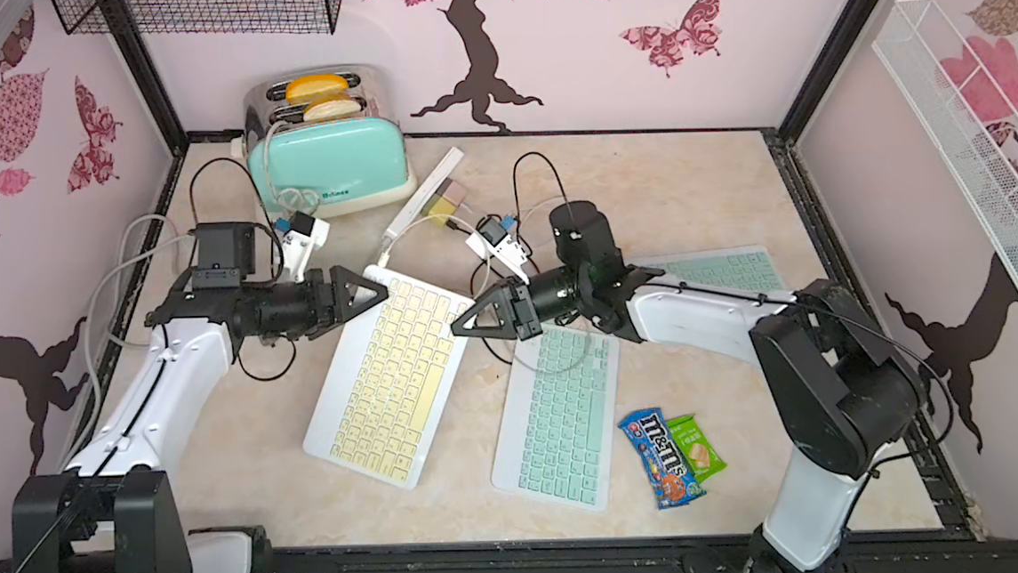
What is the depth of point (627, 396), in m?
0.91
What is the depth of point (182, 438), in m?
0.51
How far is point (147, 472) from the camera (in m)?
0.44
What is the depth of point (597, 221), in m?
0.73
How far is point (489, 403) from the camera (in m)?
0.90
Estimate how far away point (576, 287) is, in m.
0.76
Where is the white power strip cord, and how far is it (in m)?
(123, 268), 1.058 m
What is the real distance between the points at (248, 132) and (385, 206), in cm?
25.5
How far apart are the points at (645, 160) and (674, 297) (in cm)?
59.5
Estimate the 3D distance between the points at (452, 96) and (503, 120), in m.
0.12
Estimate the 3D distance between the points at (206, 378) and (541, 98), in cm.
85.2
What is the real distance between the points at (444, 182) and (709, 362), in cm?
50.6
